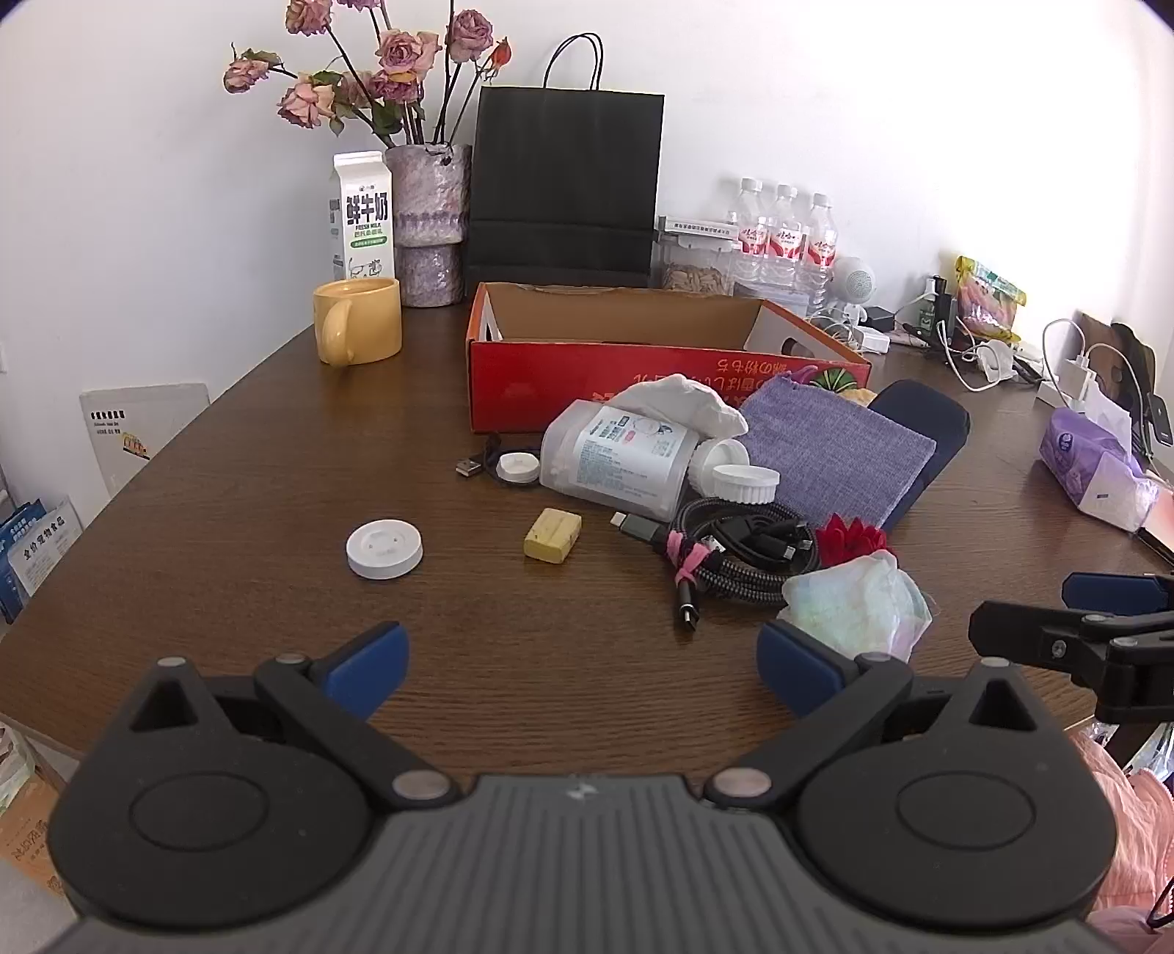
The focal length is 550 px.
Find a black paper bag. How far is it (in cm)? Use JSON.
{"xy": [564, 164], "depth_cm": 64.5}
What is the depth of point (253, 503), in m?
0.307
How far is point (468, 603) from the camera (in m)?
0.254
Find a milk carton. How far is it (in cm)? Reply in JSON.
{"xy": [360, 213], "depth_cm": 60.5}
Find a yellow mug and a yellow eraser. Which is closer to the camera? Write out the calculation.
Yellow mug: at (356, 312), depth ~ 49.2 cm
Yellow eraser: at (552, 534), depth ~ 28.4 cm
Compare the depths: 28.4 < 49.2
Answer: yellow eraser
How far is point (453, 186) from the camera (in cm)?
65.3
